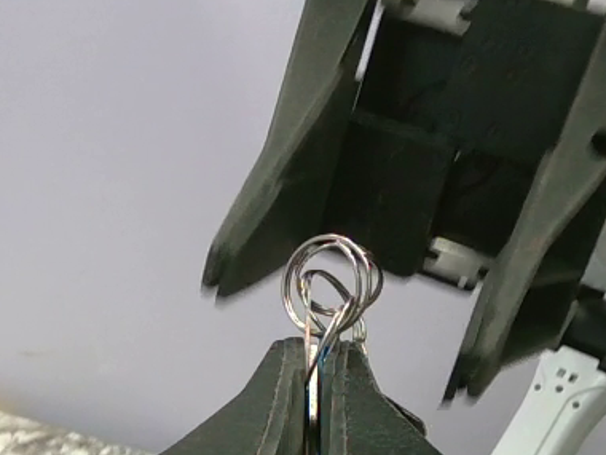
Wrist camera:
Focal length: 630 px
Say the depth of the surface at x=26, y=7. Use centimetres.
76.4

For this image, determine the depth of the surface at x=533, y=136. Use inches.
7.7

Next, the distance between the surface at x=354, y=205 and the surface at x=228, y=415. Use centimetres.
13.1

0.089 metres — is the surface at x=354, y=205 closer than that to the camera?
No.

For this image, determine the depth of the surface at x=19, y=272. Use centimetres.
81.3

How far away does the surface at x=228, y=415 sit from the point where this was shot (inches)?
3.7

